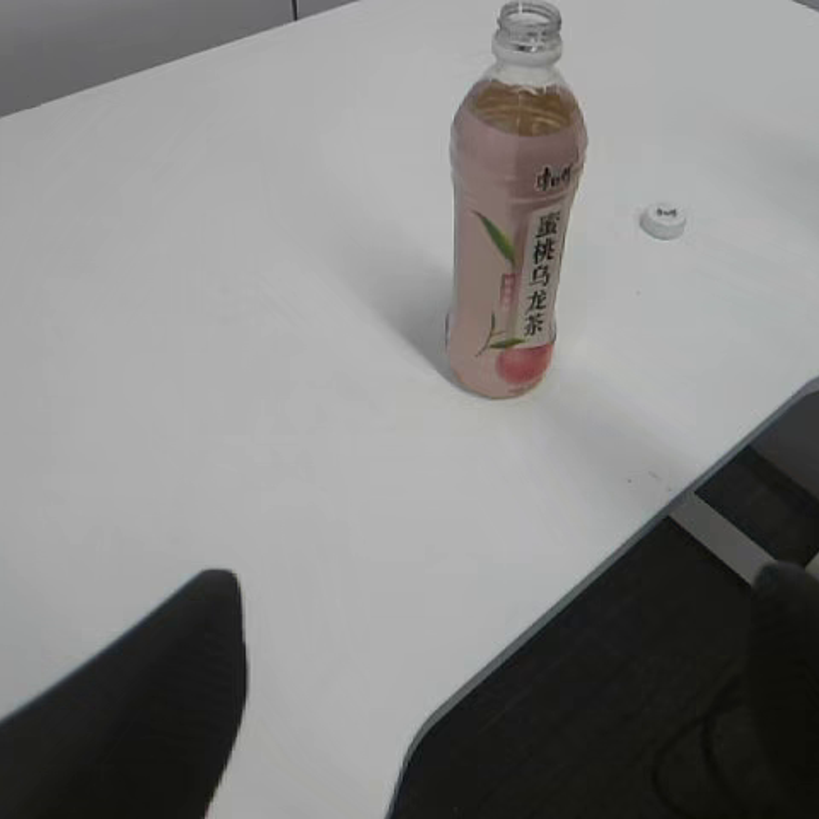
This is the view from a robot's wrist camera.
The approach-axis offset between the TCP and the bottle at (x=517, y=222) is 27.6 cm.
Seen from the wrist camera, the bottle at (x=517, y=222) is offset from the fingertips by 1.3 cm to the right.
